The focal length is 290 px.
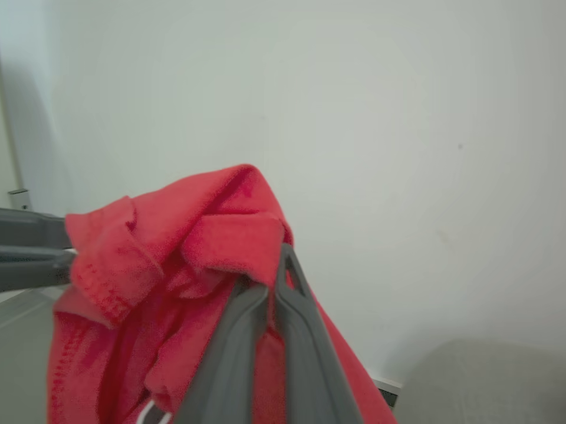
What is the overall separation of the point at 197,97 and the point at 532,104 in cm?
59.1

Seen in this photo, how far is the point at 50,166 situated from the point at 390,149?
98.7 centimetres

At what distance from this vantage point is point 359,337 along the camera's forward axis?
24.23 inches

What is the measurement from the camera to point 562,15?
1.263ft

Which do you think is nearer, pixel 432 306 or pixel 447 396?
pixel 447 396

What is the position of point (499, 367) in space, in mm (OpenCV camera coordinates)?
(286, 205, 359)

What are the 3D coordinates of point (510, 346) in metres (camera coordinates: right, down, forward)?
(0.413, 0.243, 0.495)

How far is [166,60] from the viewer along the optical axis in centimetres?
64.0

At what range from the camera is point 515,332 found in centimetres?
49.3

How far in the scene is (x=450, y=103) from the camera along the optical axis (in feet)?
1.510

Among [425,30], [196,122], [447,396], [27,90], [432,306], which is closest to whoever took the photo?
[447,396]

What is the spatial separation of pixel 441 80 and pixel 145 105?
2.027 ft

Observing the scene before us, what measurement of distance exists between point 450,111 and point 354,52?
0.603 feet

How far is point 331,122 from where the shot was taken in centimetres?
53.7

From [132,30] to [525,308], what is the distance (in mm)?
967

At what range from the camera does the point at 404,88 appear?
1.580 ft

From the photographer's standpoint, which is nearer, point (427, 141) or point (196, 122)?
point (427, 141)

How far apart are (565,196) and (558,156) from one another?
0.061 meters

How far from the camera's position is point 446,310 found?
1.744 ft

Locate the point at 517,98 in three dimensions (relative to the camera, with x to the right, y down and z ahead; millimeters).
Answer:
(343, -166, 425)

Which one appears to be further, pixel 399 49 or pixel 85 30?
pixel 85 30

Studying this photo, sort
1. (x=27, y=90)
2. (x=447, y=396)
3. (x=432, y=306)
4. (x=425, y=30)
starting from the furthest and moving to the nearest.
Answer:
1. (x=27, y=90)
2. (x=432, y=306)
3. (x=425, y=30)
4. (x=447, y=396)

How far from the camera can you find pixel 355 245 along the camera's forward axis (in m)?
0.571
